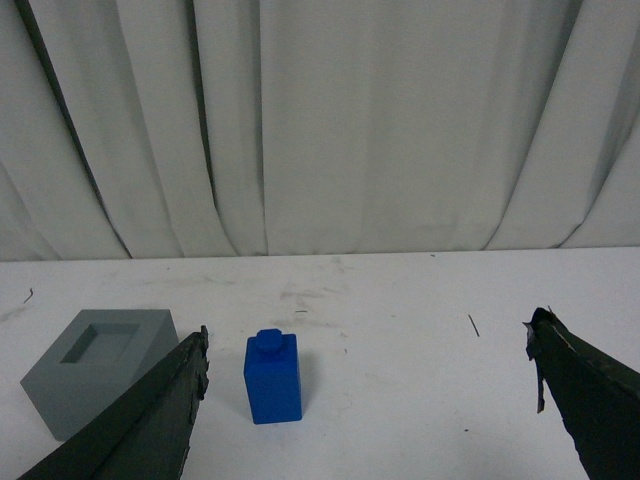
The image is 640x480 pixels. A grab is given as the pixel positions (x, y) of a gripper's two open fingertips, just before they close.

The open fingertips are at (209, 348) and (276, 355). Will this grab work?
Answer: No

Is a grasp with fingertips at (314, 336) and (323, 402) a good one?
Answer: No

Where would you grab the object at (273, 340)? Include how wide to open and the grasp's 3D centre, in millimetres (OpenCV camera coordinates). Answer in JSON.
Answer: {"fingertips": [[224, 382], [317, 356]], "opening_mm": 84, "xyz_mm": [-42, 110, 353]}

